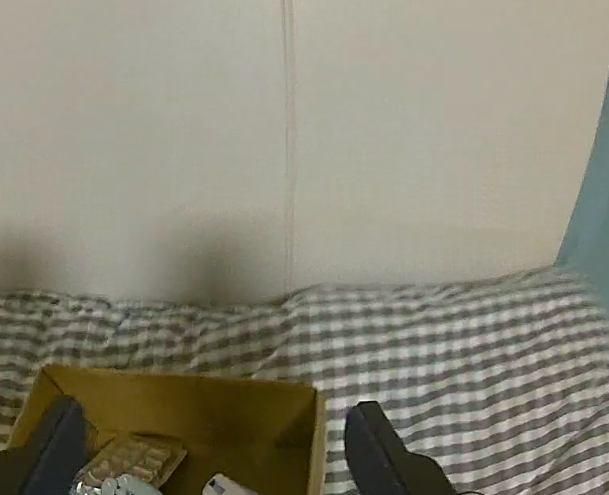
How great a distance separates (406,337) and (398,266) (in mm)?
107

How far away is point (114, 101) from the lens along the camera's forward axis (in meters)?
0.426

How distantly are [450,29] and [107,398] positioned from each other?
1.521 ft

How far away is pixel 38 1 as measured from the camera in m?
0.356

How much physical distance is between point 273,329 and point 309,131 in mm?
214

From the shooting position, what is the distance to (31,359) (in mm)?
467

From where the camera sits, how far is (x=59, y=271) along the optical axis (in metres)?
0.531

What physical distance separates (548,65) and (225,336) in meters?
0.459

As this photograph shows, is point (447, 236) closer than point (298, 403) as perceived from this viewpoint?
No

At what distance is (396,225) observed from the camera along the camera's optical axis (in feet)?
1.768

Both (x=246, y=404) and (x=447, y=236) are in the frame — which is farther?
(x=447, y=236)

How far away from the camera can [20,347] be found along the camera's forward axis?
47.7 centimetres

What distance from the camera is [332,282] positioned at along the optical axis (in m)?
0.576

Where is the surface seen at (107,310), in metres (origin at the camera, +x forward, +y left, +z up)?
(0.533, 0.230, -0.073)

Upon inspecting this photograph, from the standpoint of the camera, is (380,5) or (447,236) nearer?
(380,5)

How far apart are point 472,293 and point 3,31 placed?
1.830ft

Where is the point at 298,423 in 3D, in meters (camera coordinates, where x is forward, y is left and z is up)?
(0.392, 0.001, -0.148)

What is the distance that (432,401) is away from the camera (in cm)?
42.8

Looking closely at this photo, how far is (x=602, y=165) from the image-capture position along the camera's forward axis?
51.6cm

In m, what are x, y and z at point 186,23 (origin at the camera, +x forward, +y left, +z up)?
(0.393, 0.098, 0.203)

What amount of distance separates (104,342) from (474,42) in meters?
0.500
